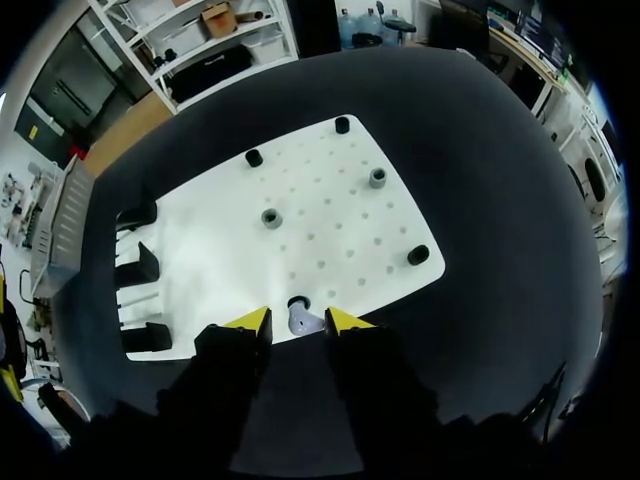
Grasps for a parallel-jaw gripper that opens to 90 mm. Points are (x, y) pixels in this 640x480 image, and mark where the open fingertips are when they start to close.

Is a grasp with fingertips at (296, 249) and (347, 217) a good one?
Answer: No

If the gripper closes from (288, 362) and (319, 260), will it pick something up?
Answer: Yes

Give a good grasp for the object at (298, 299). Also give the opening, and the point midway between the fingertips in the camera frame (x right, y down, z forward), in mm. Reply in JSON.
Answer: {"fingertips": [[280, 329], [329, 296]], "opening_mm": 35, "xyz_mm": [-1, 47, 118]}

